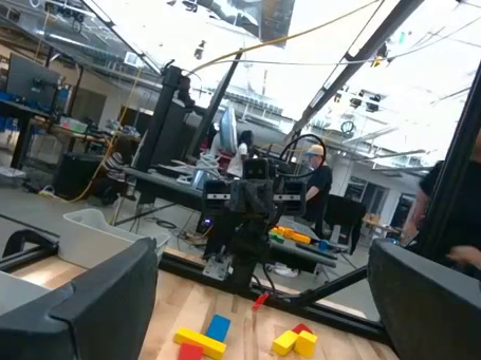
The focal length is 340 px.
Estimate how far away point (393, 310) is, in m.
0.09
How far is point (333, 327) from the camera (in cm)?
72.9
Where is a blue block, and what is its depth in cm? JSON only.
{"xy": [217, 330], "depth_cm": 54.6}
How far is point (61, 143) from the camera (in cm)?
427.7
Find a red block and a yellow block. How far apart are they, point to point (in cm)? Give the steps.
Red block: at (189, 359), depth: about 45.7 cm
Yellow block: at (189, 337), depth: about 49.7 cm
Gap across the image: about 1.4 cm
Depth gap = 49.7 - 45.7 = 4.0 cm
Straight-line distance = sqrt(gap across the image^2 + depth gap^2) = sqrt(1.4^2 + 4.0^2) = 4.2 cm
